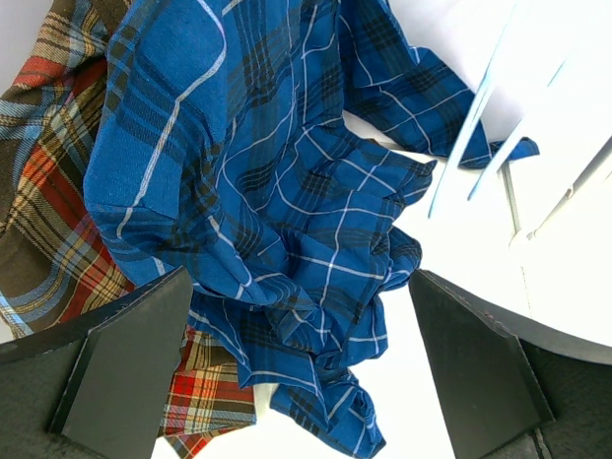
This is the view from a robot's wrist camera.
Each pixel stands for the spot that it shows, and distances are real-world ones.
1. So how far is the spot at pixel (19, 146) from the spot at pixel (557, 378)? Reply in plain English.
A straight line from the spot at pixel (19, 146) to the spot at pixel (557, 378) would be 242 millimeters long.
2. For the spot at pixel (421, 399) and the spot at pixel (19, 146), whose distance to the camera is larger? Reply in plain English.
Comparing the spot at pixel (19, 146) and the spot at pixel (421, 399), the more distant object is the spot at pixel (421, 399).
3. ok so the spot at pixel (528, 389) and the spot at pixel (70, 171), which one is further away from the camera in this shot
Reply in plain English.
From the camera's viewpoint, the farther of the spot at pixel (528, 389) and the spot at pixel (70, 171) is the spot at pixel (70, 171).
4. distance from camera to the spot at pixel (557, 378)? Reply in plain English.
The spot at pixel (557, 378) lies at roughly 65 millimeters from the camera.
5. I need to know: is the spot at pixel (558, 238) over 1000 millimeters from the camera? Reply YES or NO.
NO
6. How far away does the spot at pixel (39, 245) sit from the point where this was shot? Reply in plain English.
The camera's distance to the spot at pixel (39, 245) comes out to 224 millimeters.
